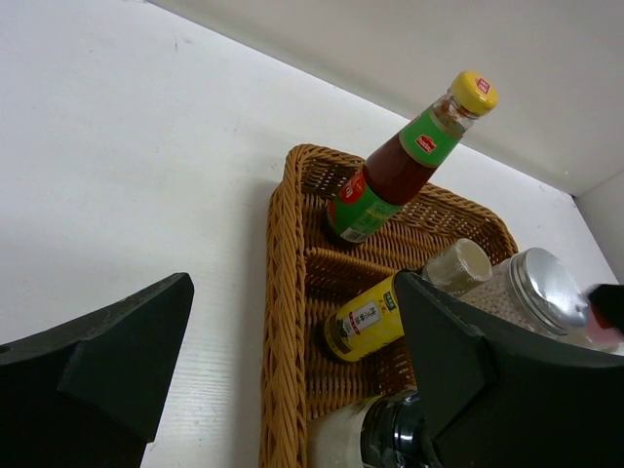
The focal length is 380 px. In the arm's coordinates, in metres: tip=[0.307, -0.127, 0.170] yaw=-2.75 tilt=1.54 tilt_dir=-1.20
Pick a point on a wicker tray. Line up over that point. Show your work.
Wicker tray: at (313, 277)
Spot straight below the gripper: (189, 388)
Gap right in the image: about 0.080 m
Gap up in the image: about 0.095 m
Image right, in the arm's axes = (cos(yaw), sin(yaw)) = (cos(-2.75), sin(-2.75)) = (-0.924, -0.382)
Image up, in the arm's axes = (-sin(yaw), cos(yaw)) = (0.382, -0.924)
Move = gap right * image right + gap up * image up = 0.080 * (-0.924, -0.382) + 0.095 * (0.382, -0.924) = (-0.038, -0.118) m
Target = tip + move = (0.307, -0.127) + (-0.038, -0.118) = (0.269, -0.245) m
Distance to move = sqrt((-0.038)^2 + (-0.118)^2) = 0.124 m
Lined up to begin with (within 0.02 m)? 0.124 >= 0.02, so no
